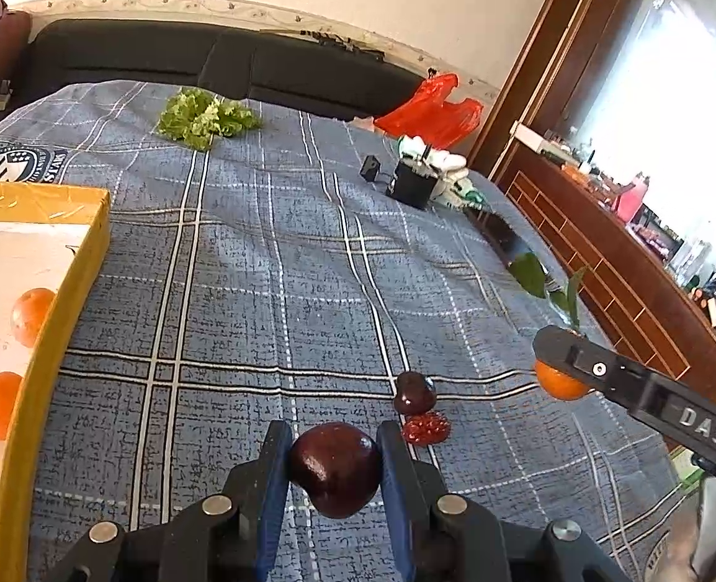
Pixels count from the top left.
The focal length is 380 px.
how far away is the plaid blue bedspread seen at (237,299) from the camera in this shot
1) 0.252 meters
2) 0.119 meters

1

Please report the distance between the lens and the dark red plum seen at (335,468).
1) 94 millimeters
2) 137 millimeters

1

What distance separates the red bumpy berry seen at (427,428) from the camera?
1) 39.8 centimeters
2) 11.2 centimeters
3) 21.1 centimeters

3

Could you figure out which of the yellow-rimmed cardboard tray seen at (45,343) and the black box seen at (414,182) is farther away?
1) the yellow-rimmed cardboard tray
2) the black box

2

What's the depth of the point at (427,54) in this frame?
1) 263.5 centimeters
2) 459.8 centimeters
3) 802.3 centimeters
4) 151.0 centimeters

4

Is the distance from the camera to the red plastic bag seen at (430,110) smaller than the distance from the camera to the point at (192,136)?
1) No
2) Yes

1

